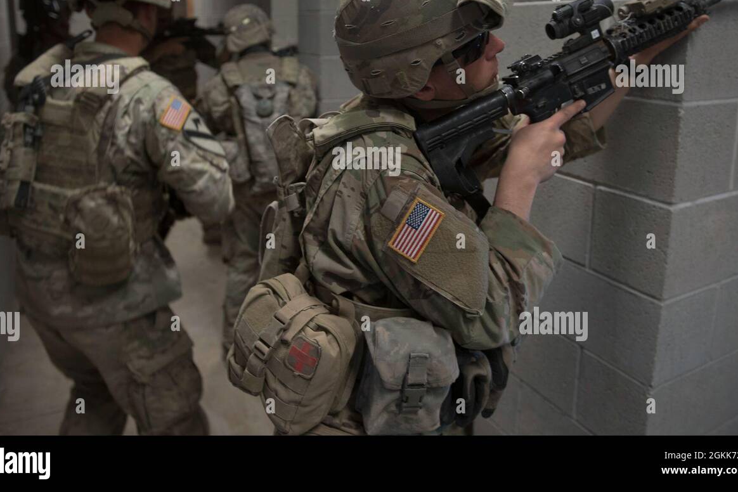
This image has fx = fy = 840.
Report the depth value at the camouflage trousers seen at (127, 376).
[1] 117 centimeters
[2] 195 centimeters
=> 2
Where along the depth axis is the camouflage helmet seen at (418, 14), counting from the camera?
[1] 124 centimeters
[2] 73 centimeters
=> 1
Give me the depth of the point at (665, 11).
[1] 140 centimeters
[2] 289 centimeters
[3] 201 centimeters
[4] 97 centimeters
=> 1
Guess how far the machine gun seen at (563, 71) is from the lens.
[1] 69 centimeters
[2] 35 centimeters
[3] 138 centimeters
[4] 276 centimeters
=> 3
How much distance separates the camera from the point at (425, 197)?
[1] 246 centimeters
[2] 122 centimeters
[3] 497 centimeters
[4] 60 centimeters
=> 2
